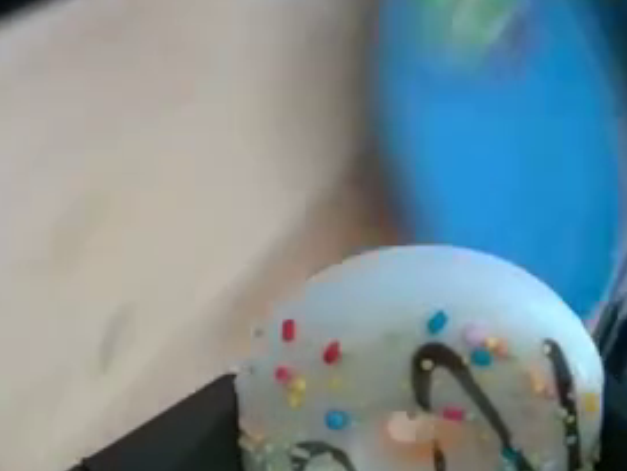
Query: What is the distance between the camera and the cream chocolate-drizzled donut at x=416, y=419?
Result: roughly 8.7cm
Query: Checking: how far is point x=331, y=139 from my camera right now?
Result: roughly 27.8cm
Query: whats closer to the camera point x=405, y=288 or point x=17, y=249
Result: point x=405, y=288
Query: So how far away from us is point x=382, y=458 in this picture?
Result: roughly 8.9cm
